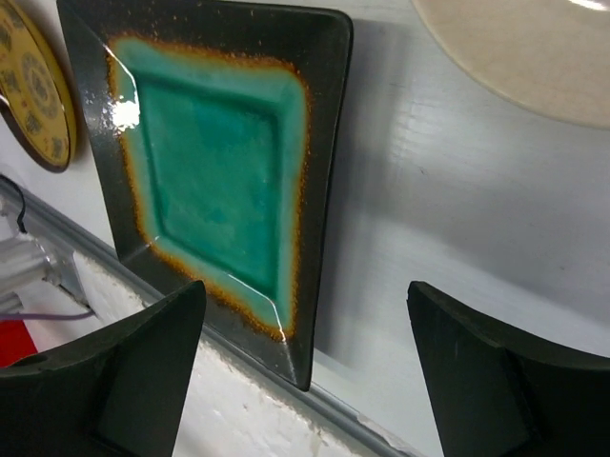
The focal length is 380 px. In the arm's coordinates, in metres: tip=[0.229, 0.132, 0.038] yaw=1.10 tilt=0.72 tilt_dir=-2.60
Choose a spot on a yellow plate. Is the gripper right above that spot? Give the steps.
Yellow plate: at (32, 83)
Where the gripper would land: (369, 236)
Offset right in the image ~ -0.338 m
Offset up in the image ~ 0.055 m
Image right, in the arm's axes = (cos(yaw), sin(yaw)) = (cos(1.10), sin(1.10)) = (0.454, 0.891)
Image up, in the arm's axes = (-sin(yaw), cos(yaw)) = (-0.891, 0.454)
Move = offset right * image right + offset up * image up = -0.338 * (0.454, 0.891) + 0.055 * (-0.891, 0.454) = (-0.202, -0.276) m
New position = tip + move = (0.229, 0.132) + (-0.202, -0.276) = (0.027, -0.144) m
Distance to move = sqrt((-0.202)**2 + (-0.276)**2) = 0.342 m
Lined up (within 0.02 m)? 0.342 >= 0.02, so no
